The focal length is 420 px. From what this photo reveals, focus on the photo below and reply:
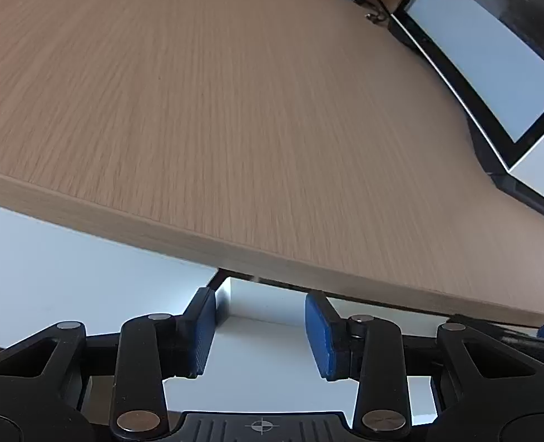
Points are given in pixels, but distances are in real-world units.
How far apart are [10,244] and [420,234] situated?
18.9 cm

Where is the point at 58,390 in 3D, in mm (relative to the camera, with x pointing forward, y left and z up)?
(64, 38, -31)

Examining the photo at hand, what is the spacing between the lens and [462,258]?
8.71 inches

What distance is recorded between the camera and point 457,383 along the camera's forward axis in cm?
7.0

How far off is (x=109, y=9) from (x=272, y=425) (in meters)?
0.23

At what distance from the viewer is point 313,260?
15.6 cm

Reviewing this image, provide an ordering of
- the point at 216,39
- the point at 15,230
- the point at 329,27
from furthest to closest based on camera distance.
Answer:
the point at 329,27
the point at 216,39
the point at 15,230

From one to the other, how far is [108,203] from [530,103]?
0.37 meters

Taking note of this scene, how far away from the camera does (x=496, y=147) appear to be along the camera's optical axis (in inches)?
13.64

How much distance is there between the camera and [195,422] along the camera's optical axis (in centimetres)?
6.2

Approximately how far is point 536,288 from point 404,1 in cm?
46.8

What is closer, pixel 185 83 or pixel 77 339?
pixel 77 339

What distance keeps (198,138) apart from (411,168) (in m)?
0.15

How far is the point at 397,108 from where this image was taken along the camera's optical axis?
31.5 centimetres

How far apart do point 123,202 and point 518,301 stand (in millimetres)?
236

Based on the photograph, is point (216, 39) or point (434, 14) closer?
point (216, 39)

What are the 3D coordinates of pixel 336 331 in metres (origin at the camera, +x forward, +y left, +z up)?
(0.105, -0.017, -0.029)

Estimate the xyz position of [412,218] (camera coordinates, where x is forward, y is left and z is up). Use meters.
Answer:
(0.216, -0.075, 0.001)

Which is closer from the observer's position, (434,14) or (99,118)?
(99,118)

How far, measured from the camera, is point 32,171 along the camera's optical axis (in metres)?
0.12

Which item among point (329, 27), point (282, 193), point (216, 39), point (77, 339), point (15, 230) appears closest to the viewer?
point (77, 339)

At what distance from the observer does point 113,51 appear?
0.580 ft

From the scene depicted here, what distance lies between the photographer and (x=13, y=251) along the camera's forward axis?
4.92 inches
